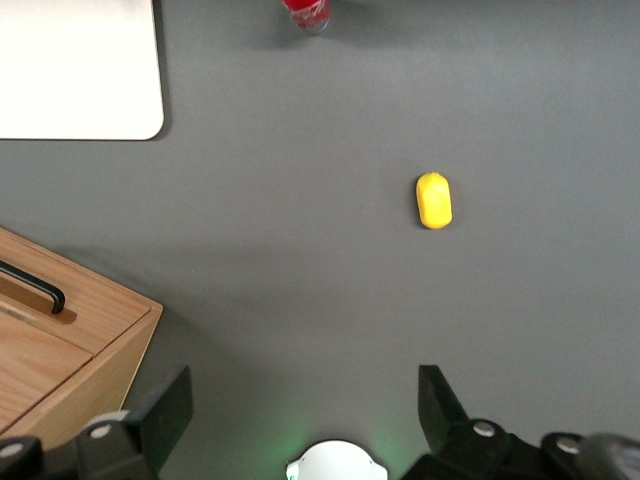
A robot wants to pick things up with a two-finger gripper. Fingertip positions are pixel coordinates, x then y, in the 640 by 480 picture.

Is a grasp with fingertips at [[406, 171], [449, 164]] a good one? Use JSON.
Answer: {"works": false, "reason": "slips"}

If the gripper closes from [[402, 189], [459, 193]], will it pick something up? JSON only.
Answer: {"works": true}

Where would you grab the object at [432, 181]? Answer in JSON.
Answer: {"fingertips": [[409, 202], [452, 196]]}

